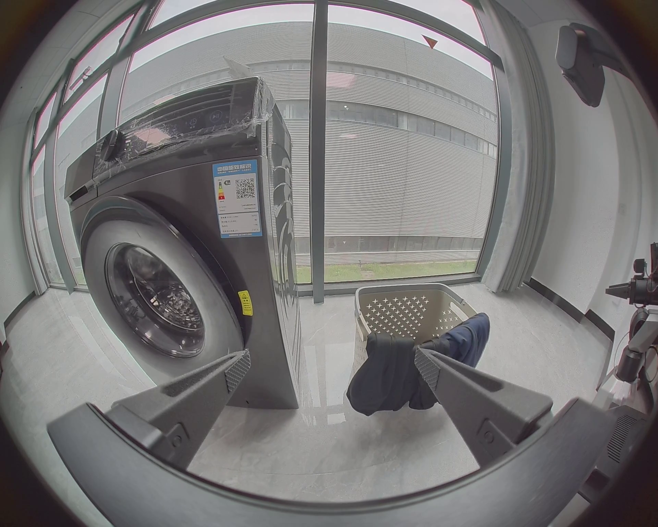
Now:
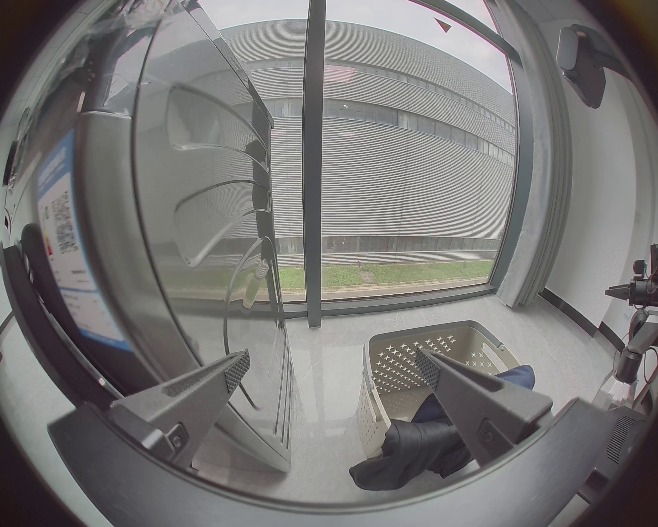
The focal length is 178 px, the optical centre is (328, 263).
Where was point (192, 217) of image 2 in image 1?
[275, 197]
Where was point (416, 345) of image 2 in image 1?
[396, 301]
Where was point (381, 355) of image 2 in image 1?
[369, 307]
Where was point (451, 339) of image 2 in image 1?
[425, 299]
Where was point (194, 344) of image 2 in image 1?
[274, 247]
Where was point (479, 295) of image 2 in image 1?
[466, 282]
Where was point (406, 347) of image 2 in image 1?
[388, 302]
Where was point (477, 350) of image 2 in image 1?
[446, 309]
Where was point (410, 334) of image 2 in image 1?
[390, 291]
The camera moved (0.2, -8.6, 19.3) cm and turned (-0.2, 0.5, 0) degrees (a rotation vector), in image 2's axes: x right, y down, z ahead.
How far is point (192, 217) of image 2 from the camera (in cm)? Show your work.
Same point in image 1: (275, 197)
Lens distortion: too large to triangulate
Depth by eye ~ 10.9 cm
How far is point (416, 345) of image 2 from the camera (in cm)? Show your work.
Same point in image 1: (396, 301)
Lens distortion: too large to triangulate
Depth by eye ~ 43.2 cm
